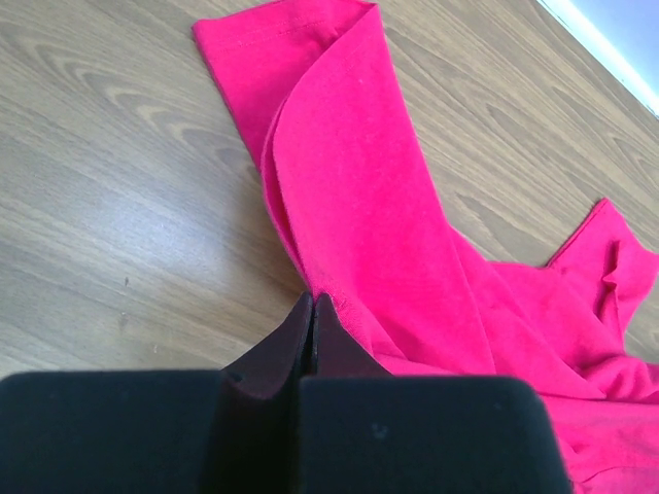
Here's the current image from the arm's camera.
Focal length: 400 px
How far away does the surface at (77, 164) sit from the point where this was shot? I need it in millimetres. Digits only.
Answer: 251
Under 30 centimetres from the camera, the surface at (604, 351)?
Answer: No
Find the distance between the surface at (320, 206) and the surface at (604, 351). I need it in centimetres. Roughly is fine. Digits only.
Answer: 32
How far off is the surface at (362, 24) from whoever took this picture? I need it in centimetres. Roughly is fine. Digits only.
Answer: 31
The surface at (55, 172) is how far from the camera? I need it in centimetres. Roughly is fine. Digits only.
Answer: 25
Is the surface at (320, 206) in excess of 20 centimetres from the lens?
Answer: Yes
